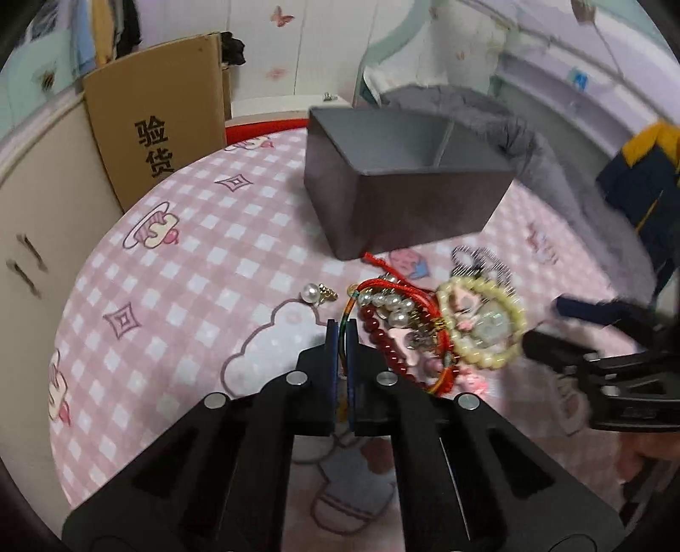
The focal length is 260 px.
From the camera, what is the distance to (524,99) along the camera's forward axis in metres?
1.319

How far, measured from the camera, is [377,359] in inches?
3.56

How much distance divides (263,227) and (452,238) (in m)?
0.146

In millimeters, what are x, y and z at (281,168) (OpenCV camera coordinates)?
(-55, -85, 225)

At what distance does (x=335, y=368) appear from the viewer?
0.280 ft

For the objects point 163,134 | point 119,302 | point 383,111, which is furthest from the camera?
point 163,134

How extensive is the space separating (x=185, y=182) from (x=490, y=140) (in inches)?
46.16

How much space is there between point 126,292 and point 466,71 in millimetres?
2155

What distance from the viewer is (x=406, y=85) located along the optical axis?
122.3 cm

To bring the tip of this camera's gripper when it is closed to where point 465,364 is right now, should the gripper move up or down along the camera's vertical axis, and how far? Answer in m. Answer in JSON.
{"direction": "down", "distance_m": 0.026}

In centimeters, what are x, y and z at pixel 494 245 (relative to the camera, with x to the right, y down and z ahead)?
(13.5, -1.5, 20.4)

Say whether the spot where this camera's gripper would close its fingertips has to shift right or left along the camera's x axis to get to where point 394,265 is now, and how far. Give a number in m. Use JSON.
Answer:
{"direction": "right", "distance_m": 0.035}

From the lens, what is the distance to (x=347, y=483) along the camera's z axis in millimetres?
90

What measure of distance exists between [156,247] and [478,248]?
25.1 cm

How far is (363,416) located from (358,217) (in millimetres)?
103

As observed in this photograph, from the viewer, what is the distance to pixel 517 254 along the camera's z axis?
202 mm

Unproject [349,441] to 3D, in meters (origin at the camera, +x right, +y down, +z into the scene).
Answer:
(0.003, 0.085, 0.104)

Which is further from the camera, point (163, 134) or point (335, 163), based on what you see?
point (163, 134)

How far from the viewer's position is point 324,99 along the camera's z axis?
1.241 m

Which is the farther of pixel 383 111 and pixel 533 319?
pixel 383 111

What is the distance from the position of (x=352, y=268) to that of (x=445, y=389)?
93mm

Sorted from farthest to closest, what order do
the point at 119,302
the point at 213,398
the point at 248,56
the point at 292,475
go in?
1. the point at 248,56
2. the point at 119,302
3. the point at 292,475
4. the point at 213,398

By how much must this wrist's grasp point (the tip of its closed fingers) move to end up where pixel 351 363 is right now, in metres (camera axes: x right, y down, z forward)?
(0.004, 0.001, -0.043)

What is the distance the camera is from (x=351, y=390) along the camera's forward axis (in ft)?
0.245

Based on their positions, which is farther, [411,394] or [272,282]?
[272,282]

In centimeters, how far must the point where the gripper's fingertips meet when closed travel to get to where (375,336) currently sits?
2.0

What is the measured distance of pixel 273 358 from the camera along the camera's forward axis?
0.411ft
